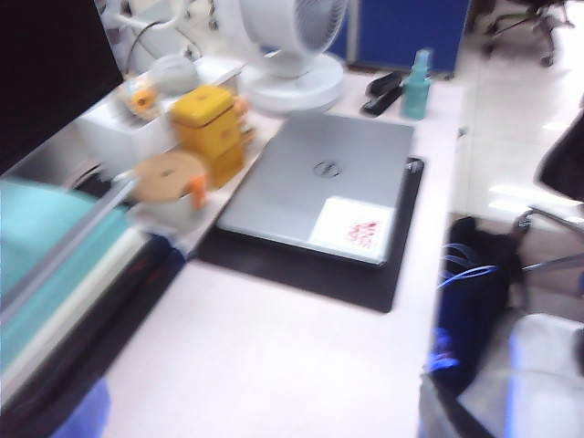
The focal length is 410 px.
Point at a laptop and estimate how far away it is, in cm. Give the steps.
Position in the image: (321, 191)
Edges: (255, 163), (398, 197)
Apparent size = √((398 - 255)² + (197 - 163)²) = 147 px
Physical size ≈ 22.8 cm
Distance from the camera = focal length · physical size / apparent size = 410 · 22.8 / 147 = 63.6 cm
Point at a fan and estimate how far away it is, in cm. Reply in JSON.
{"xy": [283, 36], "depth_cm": 69.0}
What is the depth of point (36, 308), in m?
0.395
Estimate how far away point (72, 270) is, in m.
0.428
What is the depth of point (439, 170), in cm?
66.4
